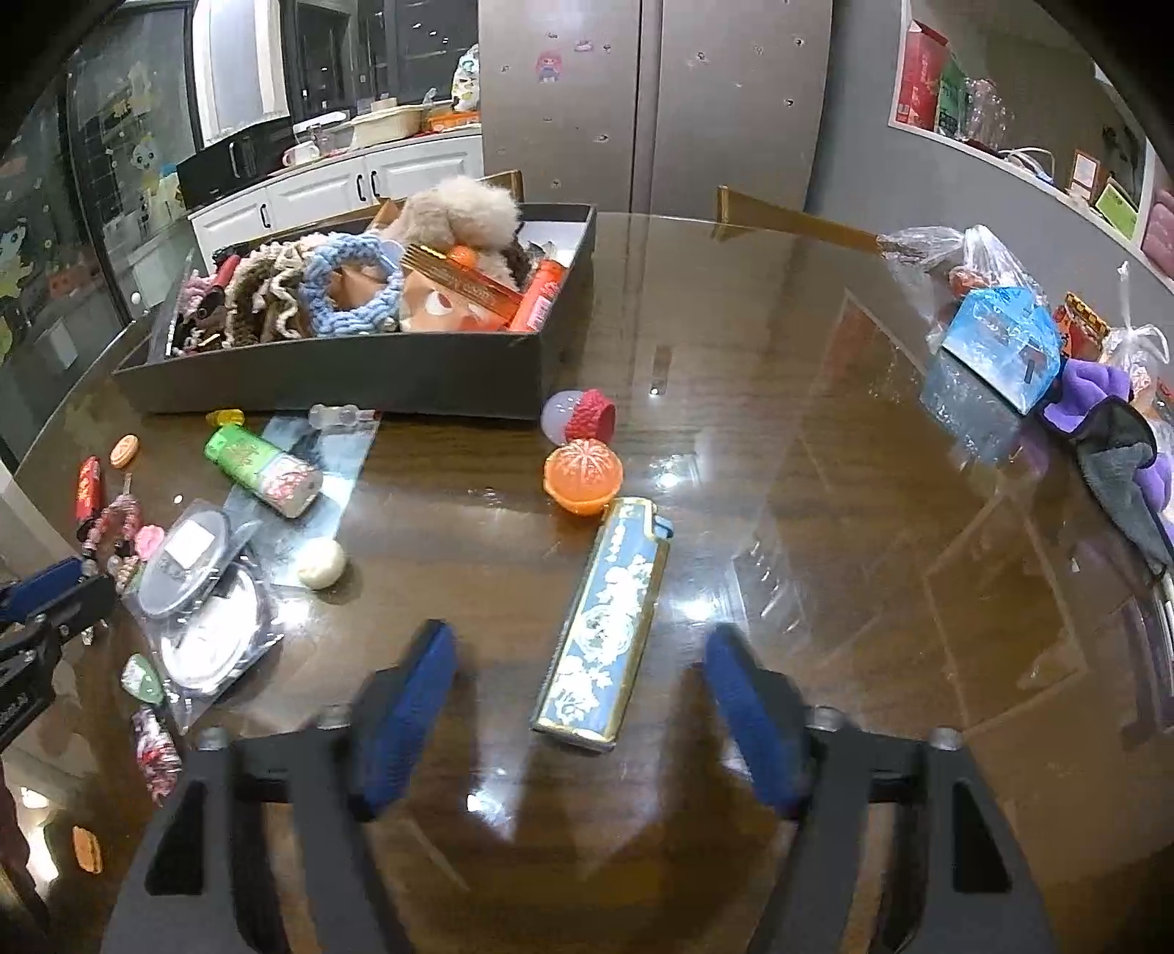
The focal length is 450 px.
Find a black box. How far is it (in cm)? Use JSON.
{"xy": [353, 386], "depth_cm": 17.4}
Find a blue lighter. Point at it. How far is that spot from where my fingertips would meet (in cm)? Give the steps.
Where the fingertips would meet: at (581, 631), depth: about 12.9 cm
Blue lighter: at (606, 624), depth: about 11.9 cm
Ahead = object depth - fingertip depth = 11.9 - 12.9 = -1.0 cm
Right of the fingertips: about 0.7 cm
Down from the fingertips: about -0.5 cm
Distance = sqrt(ahead^2 + right^2 + down^2) = sqrt((-1.0)^2 + 0.7^2 + (-0.5)^2) = 1.3 cm
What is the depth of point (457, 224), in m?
0.190
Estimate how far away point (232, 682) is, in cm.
10.8
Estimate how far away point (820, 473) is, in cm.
17.4
